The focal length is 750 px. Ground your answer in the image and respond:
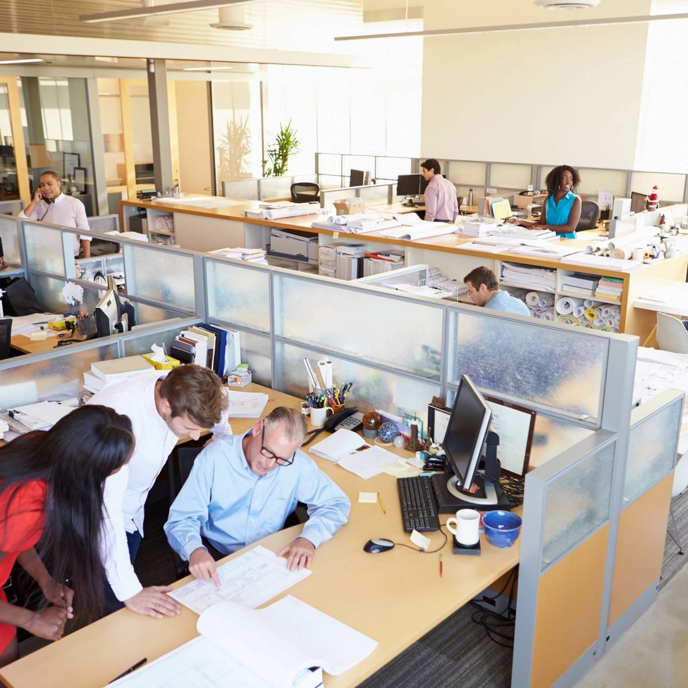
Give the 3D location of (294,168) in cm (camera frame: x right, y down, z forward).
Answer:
(-90, -320, 1362)

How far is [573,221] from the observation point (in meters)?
6.43

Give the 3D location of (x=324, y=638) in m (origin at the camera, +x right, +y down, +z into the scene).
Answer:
(-0.05, 0.77, 1.95)

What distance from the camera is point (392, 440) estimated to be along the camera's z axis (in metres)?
3.16

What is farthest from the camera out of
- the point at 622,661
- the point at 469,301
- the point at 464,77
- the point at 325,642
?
the point at 464,77

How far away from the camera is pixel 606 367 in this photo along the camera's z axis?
250 cm

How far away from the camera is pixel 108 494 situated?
82.4 inches

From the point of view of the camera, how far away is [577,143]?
9.62 m

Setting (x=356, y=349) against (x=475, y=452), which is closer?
(x=475, y=452)

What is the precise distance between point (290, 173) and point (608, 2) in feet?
20.0

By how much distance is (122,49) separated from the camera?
7367 mm

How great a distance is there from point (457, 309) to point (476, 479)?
656 mm

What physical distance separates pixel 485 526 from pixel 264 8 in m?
10.5

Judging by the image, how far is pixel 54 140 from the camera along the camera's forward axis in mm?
9797

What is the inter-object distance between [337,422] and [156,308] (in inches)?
61.6

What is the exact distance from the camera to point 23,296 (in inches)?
203

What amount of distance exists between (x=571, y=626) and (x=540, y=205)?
23.8ft

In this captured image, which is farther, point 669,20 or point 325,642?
point 669,20

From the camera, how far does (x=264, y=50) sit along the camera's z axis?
8398 millimetres

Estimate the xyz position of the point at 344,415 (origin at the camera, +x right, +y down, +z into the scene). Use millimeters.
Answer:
(4, 318, 3309)

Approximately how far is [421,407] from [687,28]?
8.41 m

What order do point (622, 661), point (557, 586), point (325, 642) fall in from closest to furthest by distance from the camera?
point (325, 642), point (557, 586), point (622, 661)

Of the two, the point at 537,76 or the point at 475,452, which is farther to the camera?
the point at 537,76
